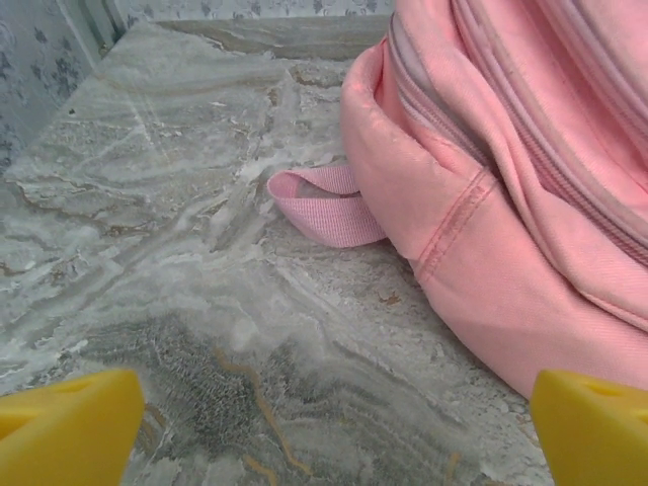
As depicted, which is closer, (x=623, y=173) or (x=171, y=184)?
(x=623, y=173)

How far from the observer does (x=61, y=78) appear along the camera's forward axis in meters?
0.357

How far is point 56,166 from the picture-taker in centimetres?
25.1

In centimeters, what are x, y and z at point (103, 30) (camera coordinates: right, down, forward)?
(-22.6, -22.0, 40.7)

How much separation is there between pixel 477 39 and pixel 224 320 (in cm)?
15.6

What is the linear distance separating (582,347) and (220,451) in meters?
0.125

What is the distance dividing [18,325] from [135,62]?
250 mm

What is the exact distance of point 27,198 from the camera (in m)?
0.233

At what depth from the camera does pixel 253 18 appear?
0.377m

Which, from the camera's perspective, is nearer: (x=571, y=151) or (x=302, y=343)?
(x=571, y=151)

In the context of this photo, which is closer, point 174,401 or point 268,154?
point 174,401

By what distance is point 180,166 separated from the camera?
0.797 ft

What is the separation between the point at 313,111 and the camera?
271 millimetres

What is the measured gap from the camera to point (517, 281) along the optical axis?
13.1cm

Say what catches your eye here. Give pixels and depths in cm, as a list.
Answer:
- pink backpack (506,203): 13.4 cm

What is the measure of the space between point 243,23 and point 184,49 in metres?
0.064

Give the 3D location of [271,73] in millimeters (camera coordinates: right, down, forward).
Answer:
(-39, -132, 308)

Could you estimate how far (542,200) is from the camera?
0.129m
